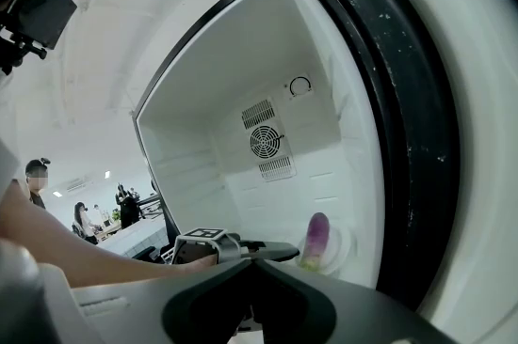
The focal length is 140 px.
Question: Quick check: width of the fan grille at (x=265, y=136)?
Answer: Roughly 0.079 meters.

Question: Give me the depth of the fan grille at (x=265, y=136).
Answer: It's 0.354 meters away.

